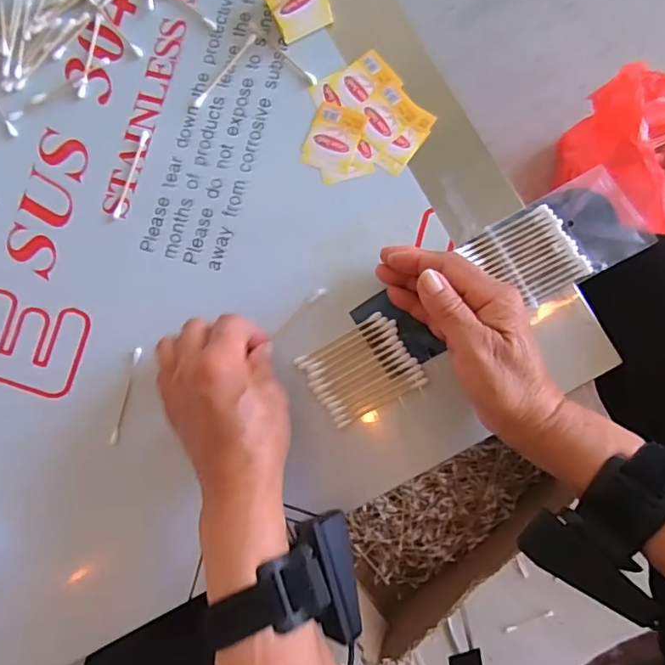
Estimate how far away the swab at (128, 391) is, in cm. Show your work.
Edges: (138, 347), (114, 445)
True size ≈ 7.6 cm
Size in pixels = √((138 − 114)² + (445 − 347)²) = 101 px
Focal length ≈ 510 px
Depth = focal length × true size / size in pixels = 510 × 7.6 / 101 = 38.4 cm
